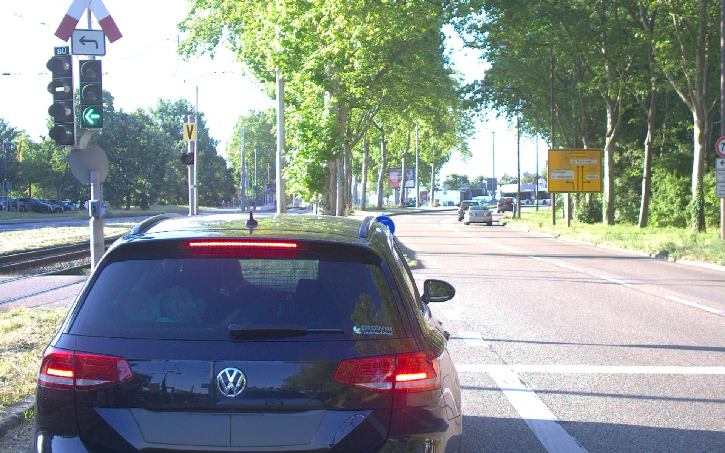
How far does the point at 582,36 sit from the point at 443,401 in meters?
69.0

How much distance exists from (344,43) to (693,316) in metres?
20.3

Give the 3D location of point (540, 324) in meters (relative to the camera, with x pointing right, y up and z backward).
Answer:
(2.26, -1.28, -16.20)

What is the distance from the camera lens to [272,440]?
4782 millimetres

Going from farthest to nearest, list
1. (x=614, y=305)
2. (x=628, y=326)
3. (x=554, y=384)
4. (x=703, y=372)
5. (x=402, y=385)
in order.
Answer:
(x=614, y=305) > (x=628, y=326) > (x=703, y=372) > (x=554, y=384) > (x=402, y=385)

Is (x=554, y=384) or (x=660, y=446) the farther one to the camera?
(x=554, y=384)

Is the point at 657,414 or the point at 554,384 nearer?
the point at 657,414

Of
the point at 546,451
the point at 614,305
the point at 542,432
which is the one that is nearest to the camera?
the point at 546,451

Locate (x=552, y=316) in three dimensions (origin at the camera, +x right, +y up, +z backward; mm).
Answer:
(2576, -1264, -17316)

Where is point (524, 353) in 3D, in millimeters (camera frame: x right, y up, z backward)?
(1678, -1330, -13193)

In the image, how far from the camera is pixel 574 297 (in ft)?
69.3

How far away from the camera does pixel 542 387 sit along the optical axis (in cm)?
1063

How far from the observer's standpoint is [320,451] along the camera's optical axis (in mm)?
4711

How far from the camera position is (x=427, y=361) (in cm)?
473

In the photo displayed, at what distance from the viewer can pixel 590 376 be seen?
1142 cm

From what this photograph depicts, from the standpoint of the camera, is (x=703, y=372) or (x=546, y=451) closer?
(x=546, y=451)

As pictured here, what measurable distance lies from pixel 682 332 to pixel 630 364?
3626 mm

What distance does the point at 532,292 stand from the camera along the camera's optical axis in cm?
2210

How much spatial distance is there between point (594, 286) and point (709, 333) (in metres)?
8.79

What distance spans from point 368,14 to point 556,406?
83.0 ft

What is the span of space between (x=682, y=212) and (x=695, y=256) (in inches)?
1514

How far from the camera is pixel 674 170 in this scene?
246 feet

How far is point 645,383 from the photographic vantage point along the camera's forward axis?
36.4ft
